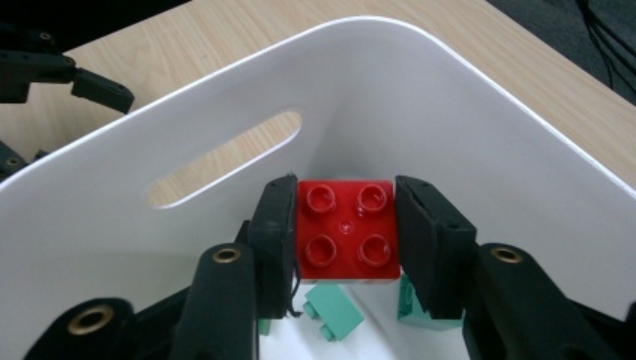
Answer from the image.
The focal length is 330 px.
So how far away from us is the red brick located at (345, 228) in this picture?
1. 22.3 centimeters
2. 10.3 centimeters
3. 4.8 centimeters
2
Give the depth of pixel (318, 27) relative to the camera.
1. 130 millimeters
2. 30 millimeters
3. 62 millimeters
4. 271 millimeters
1
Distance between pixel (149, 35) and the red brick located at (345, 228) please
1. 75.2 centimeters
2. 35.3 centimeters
2
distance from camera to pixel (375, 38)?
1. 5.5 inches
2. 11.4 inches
1
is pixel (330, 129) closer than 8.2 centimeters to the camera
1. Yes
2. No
2
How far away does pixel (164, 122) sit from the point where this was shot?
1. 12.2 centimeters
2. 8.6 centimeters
1
